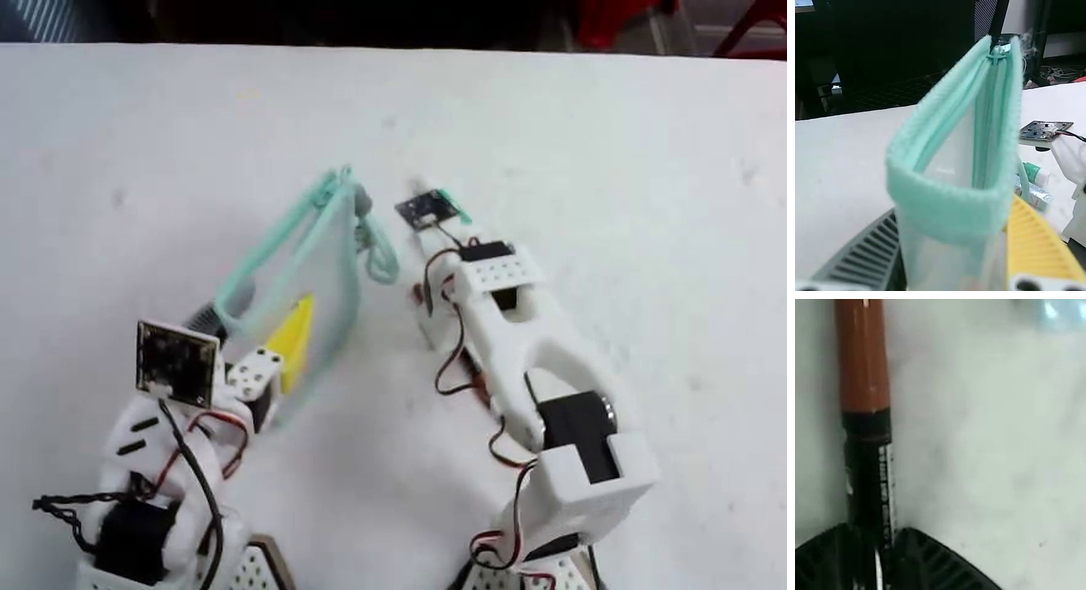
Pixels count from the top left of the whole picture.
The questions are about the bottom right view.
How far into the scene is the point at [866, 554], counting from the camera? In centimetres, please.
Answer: Approx. 12.3 centimetres.
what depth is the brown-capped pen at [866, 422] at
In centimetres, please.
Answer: Approx. 12.2 centimetres.
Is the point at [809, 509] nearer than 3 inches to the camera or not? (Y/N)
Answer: N.
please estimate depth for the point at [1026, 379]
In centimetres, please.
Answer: Approx. 13.1 centimetres.
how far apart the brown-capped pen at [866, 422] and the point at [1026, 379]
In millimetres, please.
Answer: Approx. 40 millimetres.
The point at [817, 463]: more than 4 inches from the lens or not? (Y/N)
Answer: Y.
